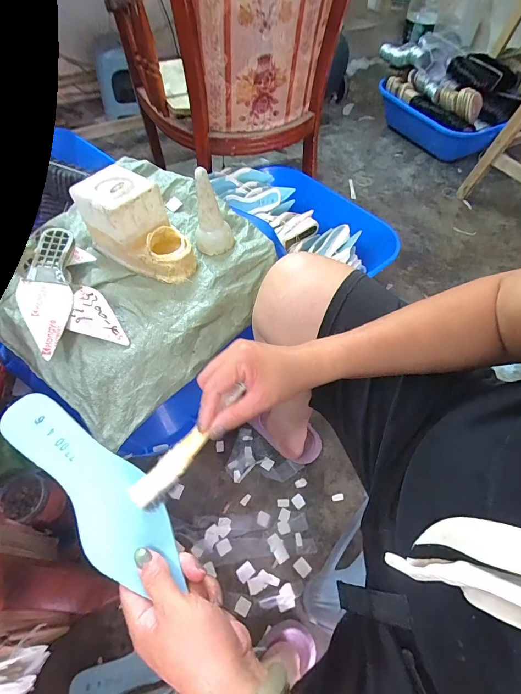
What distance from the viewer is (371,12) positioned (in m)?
2.007

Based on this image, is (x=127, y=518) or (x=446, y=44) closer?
(x=127, y=518)

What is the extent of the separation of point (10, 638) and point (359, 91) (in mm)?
2512

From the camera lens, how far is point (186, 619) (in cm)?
25.7

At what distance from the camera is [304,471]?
2.667 feet

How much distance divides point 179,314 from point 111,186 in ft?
0.782

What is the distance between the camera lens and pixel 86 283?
23.33 inches

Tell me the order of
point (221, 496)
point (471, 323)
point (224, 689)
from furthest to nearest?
point (221, 496) > point (471, 323) > point (224, 689)

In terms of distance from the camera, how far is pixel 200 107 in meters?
0.976

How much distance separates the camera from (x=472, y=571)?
18.3cm

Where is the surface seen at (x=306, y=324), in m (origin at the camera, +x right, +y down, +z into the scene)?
(0.066, -0.032, 0.488)

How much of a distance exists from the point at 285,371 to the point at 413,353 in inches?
5.12

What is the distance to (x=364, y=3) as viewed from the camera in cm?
197.4

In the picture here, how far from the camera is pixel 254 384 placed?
32.1 cm

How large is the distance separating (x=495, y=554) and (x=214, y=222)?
0.576 m

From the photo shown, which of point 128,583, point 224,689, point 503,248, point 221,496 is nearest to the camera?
point 224,689

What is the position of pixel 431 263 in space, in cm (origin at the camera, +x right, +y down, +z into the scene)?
(59.8, -29.3, 120.4)

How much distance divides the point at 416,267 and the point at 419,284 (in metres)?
0.073

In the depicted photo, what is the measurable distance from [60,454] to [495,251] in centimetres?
143.6

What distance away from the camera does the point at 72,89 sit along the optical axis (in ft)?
5.810

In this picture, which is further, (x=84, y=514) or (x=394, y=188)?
(x=394, y=188)

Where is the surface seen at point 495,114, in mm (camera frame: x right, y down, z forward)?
(1068, -1055, 1561)

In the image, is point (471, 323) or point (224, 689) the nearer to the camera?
point (224, 689)
